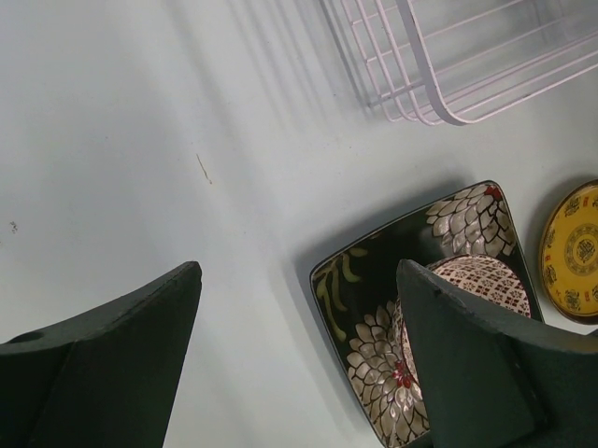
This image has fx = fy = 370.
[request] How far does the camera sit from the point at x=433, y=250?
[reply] 32.9 cm
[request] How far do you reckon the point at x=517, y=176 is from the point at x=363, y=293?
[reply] 19.2 cm
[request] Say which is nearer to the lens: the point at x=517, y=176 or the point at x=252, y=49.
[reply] the point at x=252, y=49
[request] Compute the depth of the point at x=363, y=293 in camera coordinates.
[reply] 31.6 cm
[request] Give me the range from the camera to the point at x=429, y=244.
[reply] 32.7 cm
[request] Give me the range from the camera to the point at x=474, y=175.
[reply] 34.0 cm
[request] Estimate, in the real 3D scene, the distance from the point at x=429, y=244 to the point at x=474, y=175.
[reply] 8.1 cm
